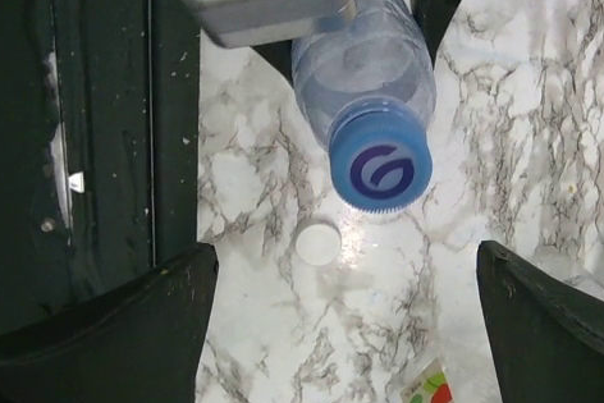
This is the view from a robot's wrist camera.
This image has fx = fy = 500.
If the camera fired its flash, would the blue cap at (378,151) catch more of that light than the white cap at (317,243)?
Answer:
yes
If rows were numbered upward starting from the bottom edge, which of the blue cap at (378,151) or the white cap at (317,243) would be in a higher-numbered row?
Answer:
the blue cap
